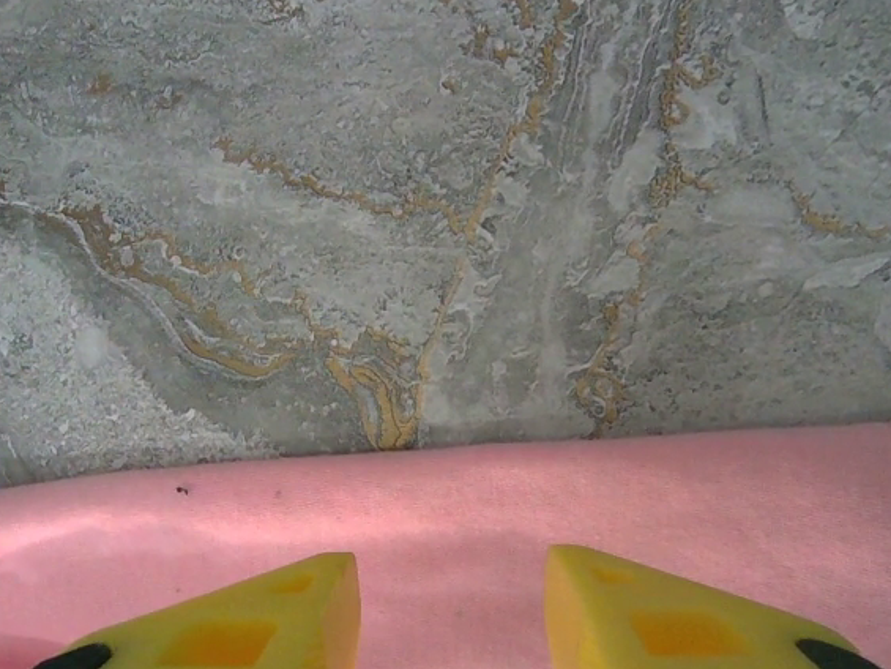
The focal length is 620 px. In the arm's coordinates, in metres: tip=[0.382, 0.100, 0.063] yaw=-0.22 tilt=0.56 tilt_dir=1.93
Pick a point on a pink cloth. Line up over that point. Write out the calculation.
Pink cloth: pixel (819, 524)
Spot straight below the gripper: (515, 510)
Gap right in the image ≈ 0.059 m
Gap up in the image ≈ 0.001 m
Image right, in the arm's axes = (cos(yaw), sin(yaw)) = (cos(-0.22), sin(-0.22)) = (0.976, -0.218)
Image up, in the arm's axes = (-sin(yaw), cos(yaw)) = (0.218, 0.976)
Move = gap right × image right + gap up × image up = 0.059 × (0.976, -0.218) + 0.001 × (0.218, 0.976) = (0.058, -0.012) m
Goal = tip + move = (0.382, 0.100) + (0.058, -0.012) = (0.440, 0.088) m
Length of the move = √(0.058² + (-0.012)²) = 0.059 m
Already lined up (within 0.02 m)? 0.059 ≥ 0.02, so no
